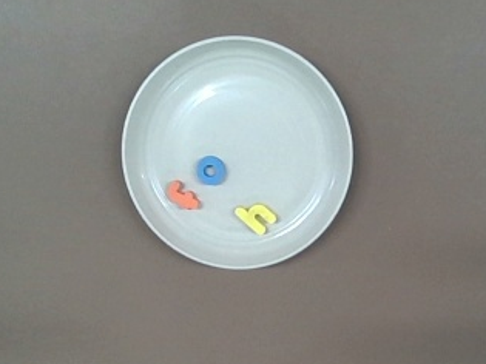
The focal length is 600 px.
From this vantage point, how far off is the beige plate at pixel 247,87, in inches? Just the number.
20.2
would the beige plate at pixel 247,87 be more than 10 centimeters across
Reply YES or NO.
YES
